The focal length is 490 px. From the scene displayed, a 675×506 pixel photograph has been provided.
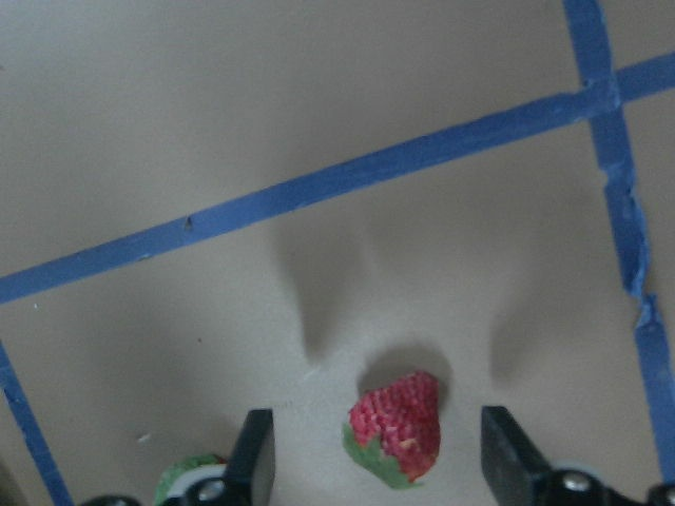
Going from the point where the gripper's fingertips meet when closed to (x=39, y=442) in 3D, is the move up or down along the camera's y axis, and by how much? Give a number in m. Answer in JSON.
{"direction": "down", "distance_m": 0.021}

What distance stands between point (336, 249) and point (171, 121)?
71 millimetres

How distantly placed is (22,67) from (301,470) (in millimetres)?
177

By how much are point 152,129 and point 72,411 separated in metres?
0.119

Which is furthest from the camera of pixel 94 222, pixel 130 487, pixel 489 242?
pixel 130 487

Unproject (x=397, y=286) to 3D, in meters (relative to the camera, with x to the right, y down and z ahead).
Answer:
(0.020, 0.011, 0.166)

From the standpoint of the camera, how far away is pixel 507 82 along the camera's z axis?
148mm

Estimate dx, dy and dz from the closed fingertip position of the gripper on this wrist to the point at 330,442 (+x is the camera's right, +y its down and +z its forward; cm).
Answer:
(-1.5, 1.2, 2.1)

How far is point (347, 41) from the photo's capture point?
5.99 inches

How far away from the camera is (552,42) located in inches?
5.65

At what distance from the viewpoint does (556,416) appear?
0.546 feet

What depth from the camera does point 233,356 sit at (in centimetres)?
18.1

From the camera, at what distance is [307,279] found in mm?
170

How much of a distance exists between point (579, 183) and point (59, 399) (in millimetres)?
209

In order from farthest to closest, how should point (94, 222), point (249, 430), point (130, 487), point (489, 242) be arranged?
point (130, 487)
point (94, 222)
point (489, 242)
point (249, 430)

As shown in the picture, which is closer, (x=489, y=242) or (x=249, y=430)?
(x=249, y=430)

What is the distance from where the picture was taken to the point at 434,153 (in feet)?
0.508

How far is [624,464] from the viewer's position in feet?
0.545

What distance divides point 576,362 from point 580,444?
3.0 centimetres

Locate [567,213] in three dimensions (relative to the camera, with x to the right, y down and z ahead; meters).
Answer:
(0.071, -0.013, 0.153)

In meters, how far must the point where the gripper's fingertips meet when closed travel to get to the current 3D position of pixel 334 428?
0.025

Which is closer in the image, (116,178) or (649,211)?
(649,211)

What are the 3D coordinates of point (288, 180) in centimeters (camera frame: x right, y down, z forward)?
(-1.7, -2.5, 16.4)

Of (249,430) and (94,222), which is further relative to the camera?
(94,222)

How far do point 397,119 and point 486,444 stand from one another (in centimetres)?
10.3

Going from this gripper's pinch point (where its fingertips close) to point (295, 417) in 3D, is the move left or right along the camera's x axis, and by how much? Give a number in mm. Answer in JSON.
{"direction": "left", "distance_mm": 28}

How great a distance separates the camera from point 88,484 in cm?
20.4
